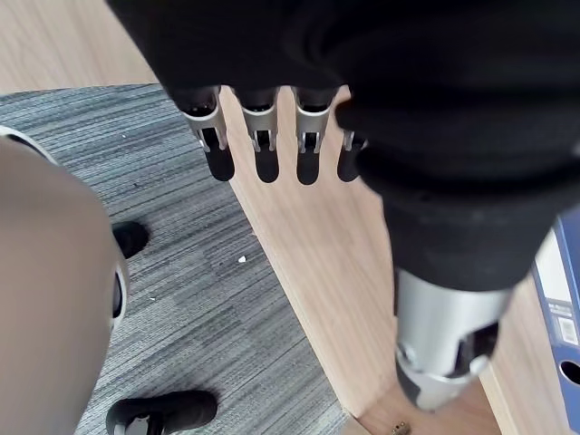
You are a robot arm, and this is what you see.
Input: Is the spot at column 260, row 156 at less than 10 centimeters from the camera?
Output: no
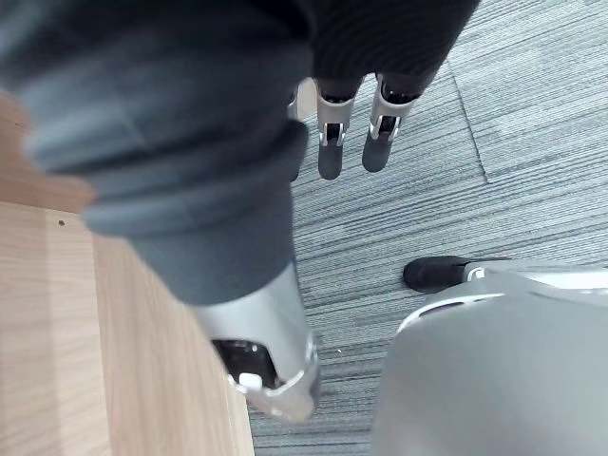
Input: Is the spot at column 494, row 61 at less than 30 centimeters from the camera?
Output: no
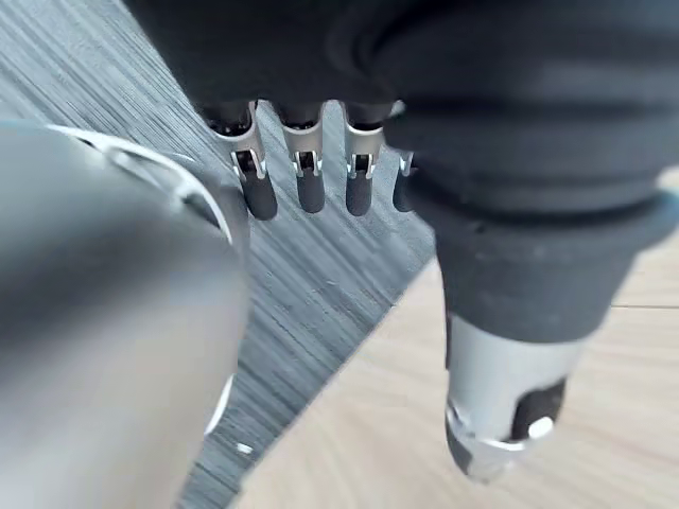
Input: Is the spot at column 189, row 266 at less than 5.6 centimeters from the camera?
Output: no
